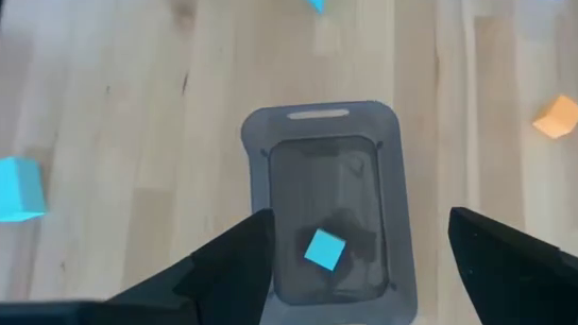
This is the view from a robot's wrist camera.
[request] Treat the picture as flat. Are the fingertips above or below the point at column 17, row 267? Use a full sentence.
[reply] In the picture, the fingertips are above the point at column 17, row 267.
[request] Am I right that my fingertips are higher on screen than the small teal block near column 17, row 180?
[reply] No.
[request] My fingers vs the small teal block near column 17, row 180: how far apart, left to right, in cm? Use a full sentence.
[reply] Lining my fingers up with the small teal block near column 17, row 180 takes a sideways move of 33.9 cm left.
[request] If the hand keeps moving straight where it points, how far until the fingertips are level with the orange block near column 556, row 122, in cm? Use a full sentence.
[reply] In the gripper's forward direction, the gap from the tips to the orange block near column 556, row 122 measures 25.7 cm.
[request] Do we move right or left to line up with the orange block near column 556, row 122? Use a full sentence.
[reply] The orange block near column 556, row 122 is positioned to the gripper's right.
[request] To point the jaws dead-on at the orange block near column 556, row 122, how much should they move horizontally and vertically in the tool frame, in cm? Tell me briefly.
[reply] Move the gripper 22.5 cm right and 2.7 cm down.
